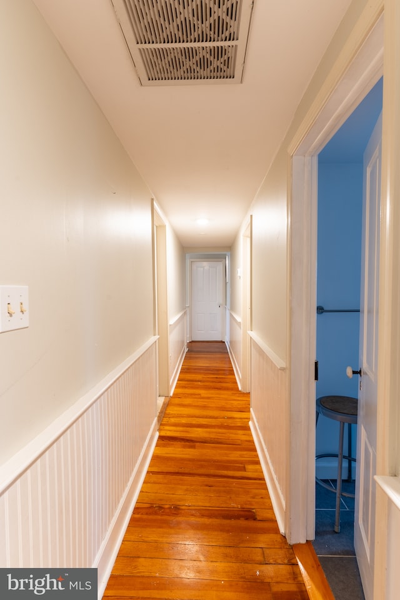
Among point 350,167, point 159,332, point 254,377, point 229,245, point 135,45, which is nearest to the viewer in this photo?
point 135,45

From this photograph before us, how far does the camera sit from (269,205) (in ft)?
6.83

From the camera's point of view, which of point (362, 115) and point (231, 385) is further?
point (231, 385)

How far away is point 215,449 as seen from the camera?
8.00 feet

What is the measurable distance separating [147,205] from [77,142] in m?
1.25

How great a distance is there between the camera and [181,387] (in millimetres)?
3936

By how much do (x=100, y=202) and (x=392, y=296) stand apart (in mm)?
1251

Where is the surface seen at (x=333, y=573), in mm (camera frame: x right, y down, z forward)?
(659, 1351, 1422)

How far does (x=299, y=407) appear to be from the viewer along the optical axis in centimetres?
151

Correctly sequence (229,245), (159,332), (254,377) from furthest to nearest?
(229,245)
(159,332)
(254,377)

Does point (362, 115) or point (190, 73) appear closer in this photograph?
point (190, 73)

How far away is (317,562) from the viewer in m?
1.44

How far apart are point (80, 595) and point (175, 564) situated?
50cm

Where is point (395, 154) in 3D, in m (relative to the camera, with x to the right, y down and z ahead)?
(0.44, -0.32, 0.64)

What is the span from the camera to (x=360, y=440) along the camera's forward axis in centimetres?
145

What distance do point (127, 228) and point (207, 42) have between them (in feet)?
3.40

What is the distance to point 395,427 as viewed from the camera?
0.65m

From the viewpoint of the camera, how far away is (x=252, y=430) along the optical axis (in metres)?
2.70

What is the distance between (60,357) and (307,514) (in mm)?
1530

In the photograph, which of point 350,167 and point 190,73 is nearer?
point 190,73

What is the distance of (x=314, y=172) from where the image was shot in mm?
1464

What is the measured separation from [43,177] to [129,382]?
1237 millimetres

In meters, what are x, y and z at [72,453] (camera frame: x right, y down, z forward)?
(-0.46, 0.56, 1.05)
